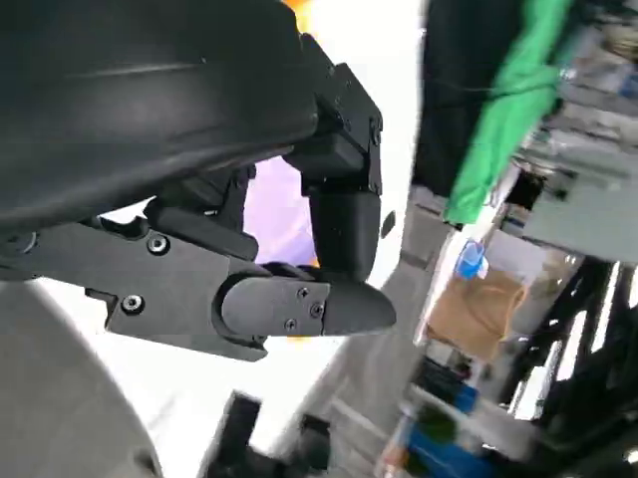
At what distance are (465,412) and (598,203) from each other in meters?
4.40

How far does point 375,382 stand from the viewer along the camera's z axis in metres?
3.93

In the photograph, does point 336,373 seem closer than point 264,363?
No

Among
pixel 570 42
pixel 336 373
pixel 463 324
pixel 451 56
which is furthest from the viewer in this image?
pixel 336 373

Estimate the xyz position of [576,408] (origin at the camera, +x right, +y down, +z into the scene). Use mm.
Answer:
(2756, 1849, 4238)

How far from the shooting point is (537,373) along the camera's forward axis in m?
4.83

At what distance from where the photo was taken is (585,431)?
4.00 metres

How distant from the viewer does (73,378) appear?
0.26 m

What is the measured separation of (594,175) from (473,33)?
0.87 metres

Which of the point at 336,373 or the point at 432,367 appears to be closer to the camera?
the point at 336,373

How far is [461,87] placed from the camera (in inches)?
29.29

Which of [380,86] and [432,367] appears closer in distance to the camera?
[380,86]

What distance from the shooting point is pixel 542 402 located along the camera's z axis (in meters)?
4.66

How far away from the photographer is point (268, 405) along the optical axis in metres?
0.59

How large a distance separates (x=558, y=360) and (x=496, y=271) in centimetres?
428.1

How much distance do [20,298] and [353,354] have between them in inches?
119.77

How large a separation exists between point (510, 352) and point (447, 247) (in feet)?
15.54

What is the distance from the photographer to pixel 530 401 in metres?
4.71

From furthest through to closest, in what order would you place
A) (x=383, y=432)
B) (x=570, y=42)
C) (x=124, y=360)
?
(x=383, y=432)
(x=570, y=42)
(x=124, y=360)

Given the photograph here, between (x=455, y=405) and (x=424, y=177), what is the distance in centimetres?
480.4

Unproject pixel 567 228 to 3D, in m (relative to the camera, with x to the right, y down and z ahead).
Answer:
(0.756, -0.037, 1.209)

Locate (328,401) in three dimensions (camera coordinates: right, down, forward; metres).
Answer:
(0.032, 1.256, 3.036)

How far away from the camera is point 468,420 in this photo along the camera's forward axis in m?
4.83
